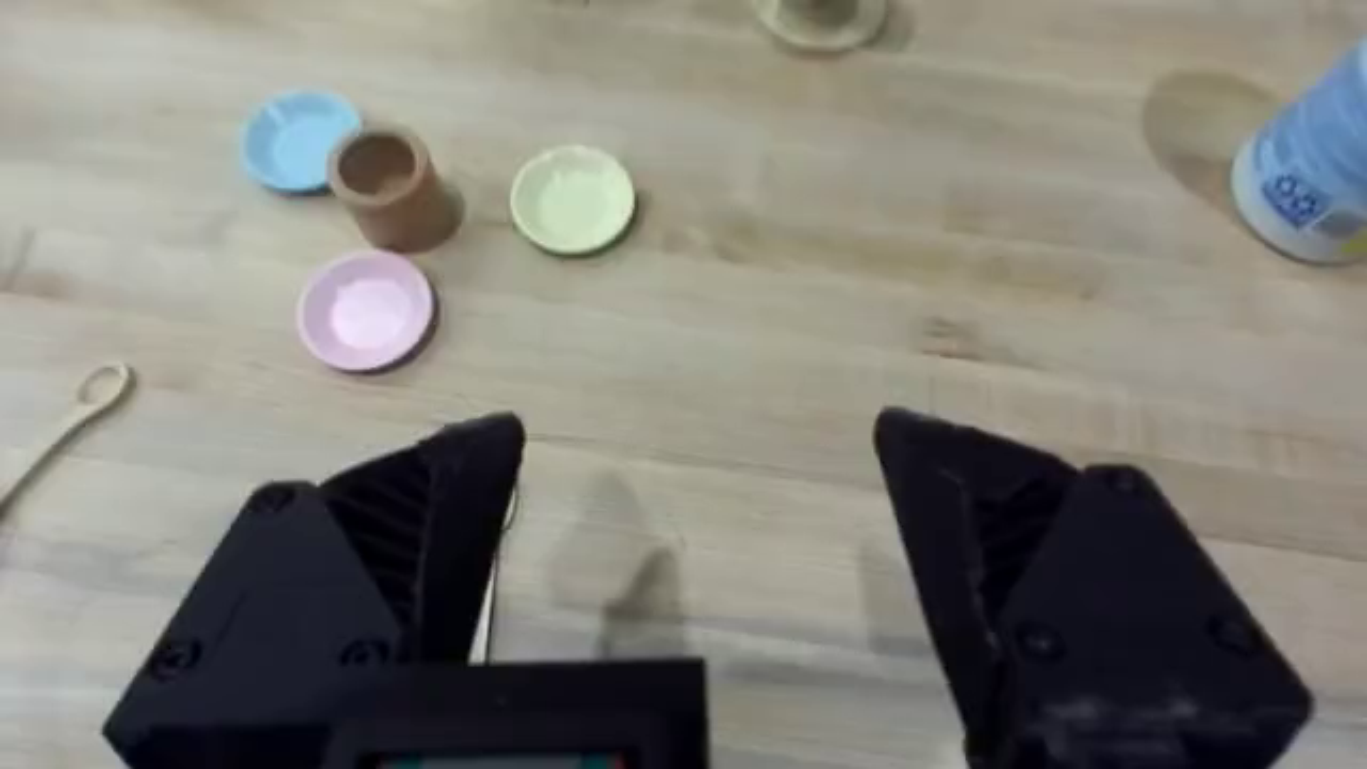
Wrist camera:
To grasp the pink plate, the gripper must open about 84 mm.
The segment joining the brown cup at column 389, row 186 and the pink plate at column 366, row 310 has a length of 82 mm.
